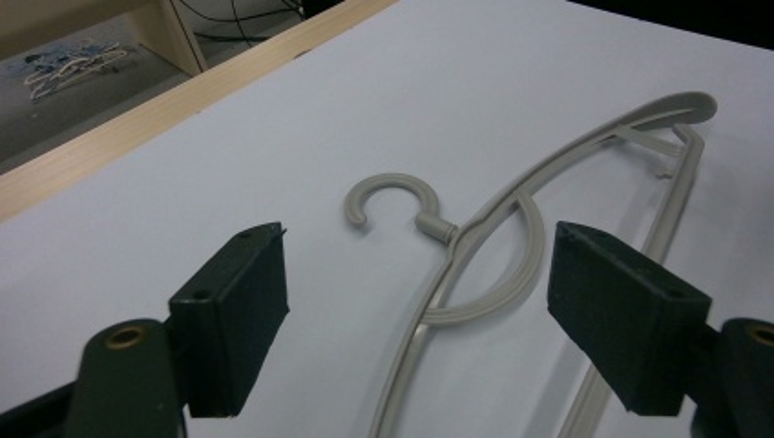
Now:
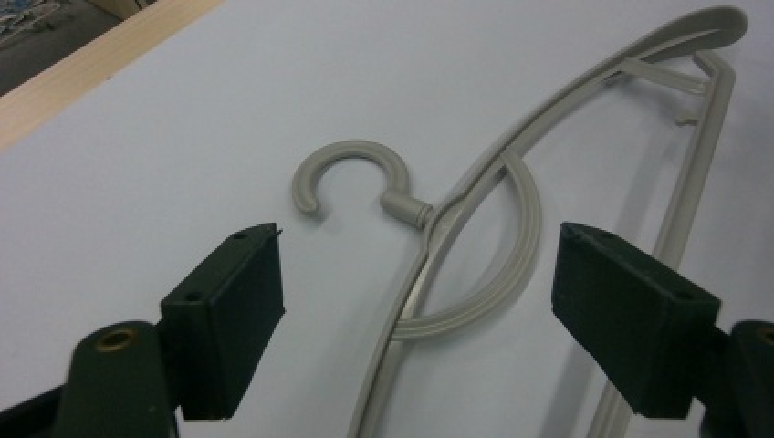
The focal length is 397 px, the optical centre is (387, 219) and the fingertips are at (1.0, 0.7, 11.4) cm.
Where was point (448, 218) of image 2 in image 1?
[469, 236]
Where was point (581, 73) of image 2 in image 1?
[582, 134]
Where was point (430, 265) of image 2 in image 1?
[453, 270]
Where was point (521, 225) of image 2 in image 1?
[528, 247]
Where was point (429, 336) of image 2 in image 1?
[451, 324]
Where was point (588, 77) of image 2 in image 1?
[588, 137]
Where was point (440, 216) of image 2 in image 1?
[463, 234]
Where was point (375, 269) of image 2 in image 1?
[408, 272]
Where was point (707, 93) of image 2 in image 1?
[681, 156]
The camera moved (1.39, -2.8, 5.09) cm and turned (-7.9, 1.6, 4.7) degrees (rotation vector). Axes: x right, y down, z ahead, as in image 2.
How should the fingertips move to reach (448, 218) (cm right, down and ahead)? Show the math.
In image 1: (469, 236)
Lens distortion: small
Corrected for the turn = (469, 236) rotated by (7.9, -1.6, -4.7) degrees = (457, 175)
Parallax in y = 175 - 218 = -43 px
Pixels from centre = 175 - 219 = -44 px
Depth = (focal length * move down - pixels from centre * move ahead) / parallax = (397 * (-2.8) - (-44) * 5.09) / (-43) = (-1111.6 - (-223.96)) / (-43) = -887.64 / (-43) = 20.6 cm
Right of the camera = (x - centre x) * depth / focal length = (448 - 387) * 20.6 / 397 = 3.2 cm
Down from the camera = (y - centre y) * depth / focal length = (218 - 219) * 20.6 / 397 = -0.1 cm
Offset = (right, down, depth) - fingertips = (3.2, -0.1, 20.6) - (1.0, 0.7, 11.4) = (2.2, -0.8, 9.2) cm
If I closed now, would that point be between the fingertips? no
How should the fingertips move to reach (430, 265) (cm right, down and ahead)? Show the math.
In image 1: (453, 270)
Lens distortion: small
Corrected for the turn = (453, 270) rotated by (7.9, -1.6, -4.7) degrees = (443, 210)
Parallax in y = 210 - 265 = -55 px
Pixels from centre = 210 - 219 = -9 px
Depth = (focal length * move down - pixels from centre * move ahead) / parallax = (397 * (-2.8) - (-9) * 5.09) / (-55) = (-1111.6 - (-45.81)) / (-55) = -1065.79 / (-55) = 19.4 cm
Right of the camera = (x - centre x) * depth / focal length = (430 - 387) * 19.4 / 397 = 2.1 cm
Down from the camera = (y - centre y) * depth / focal length = (265 - 219) * 19.4 / 397 = 2.2 cm
Offset = (right, down, depth) - fingertips = (2.1, 2.2, 19.4) - (1.0, 0.7, 11.4) = (1.1, 1.5, 8.0) cm
If I closed now, would that point be between the fingertips? no
